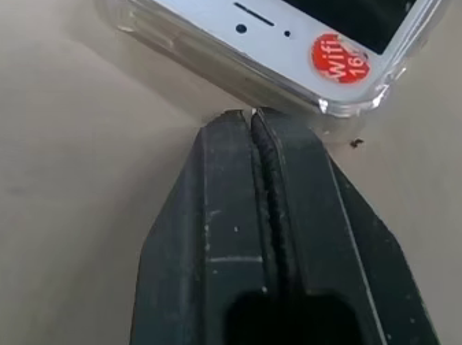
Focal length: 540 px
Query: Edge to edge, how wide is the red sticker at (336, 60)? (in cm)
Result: 1.1 cm
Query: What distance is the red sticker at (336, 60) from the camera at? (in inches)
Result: 4.1 in
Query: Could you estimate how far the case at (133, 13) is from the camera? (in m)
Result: 0.111 m
